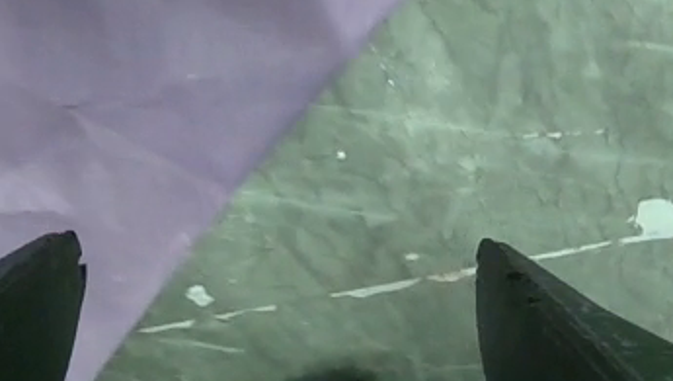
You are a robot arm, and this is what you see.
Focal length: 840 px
Q1. Is the surface at (560, 331) out past 20 cm from the camera?
A1. nope

Q2. The surface at (381, 92) closer than 11 cm to the lens?
A2. nope

Q3. The surface at (381, 92) is how far from the surface at (412, 282)?
A3. 5.8 cm

Q4. At what distance from the camera does the surface at (412, 282) appear?
A4. 23.5 cm

